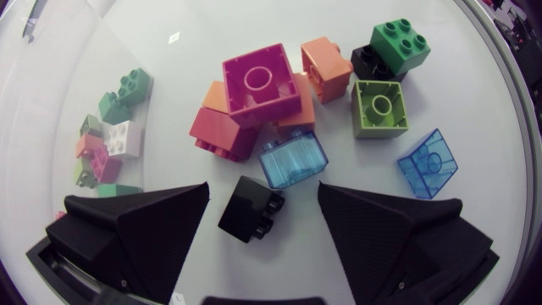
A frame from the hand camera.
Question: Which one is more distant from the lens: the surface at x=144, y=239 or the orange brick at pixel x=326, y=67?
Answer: The orange brick at pixel x=326, y=67

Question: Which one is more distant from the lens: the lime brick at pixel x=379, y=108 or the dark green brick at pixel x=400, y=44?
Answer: The lime brick

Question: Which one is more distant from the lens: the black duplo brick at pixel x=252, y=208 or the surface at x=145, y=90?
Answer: The surface at x=145, y=90

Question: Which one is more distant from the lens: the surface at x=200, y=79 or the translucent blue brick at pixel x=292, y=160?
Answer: The surface at x=200, y=79

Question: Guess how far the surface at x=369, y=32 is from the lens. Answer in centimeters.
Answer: 13.3 centimeters

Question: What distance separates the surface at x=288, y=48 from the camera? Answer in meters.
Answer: 0.148 meters

